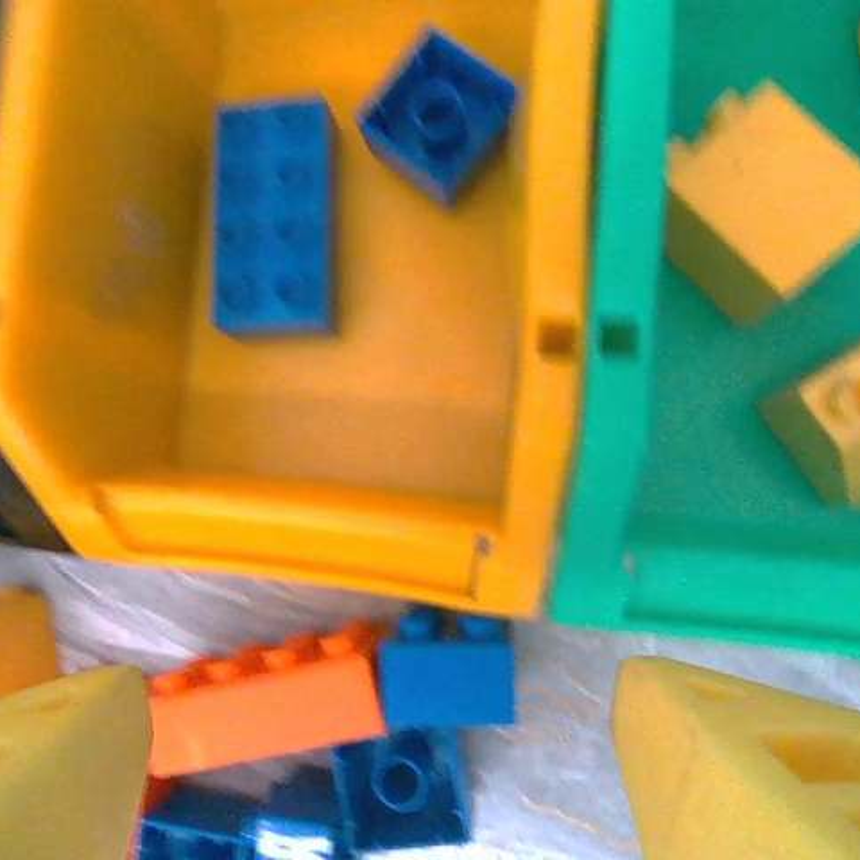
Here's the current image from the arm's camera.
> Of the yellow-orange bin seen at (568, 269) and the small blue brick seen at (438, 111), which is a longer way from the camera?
small blue brick
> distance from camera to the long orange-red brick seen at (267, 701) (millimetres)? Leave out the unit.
174
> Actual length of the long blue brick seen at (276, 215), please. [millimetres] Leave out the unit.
65
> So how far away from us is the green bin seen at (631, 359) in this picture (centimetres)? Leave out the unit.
11.4
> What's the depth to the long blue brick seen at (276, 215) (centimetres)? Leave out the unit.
18.9
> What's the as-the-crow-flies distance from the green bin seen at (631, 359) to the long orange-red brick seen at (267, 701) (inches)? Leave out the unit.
4.7
